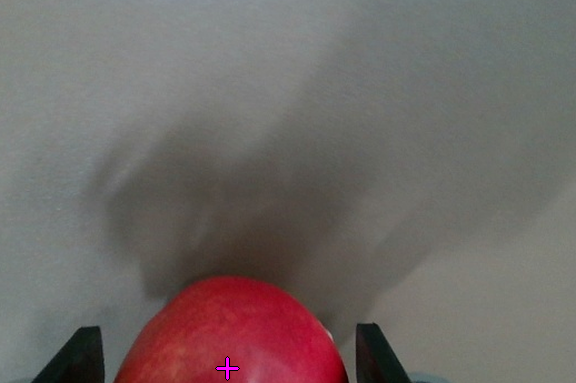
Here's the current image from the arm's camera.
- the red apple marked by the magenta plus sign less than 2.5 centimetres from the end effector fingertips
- no
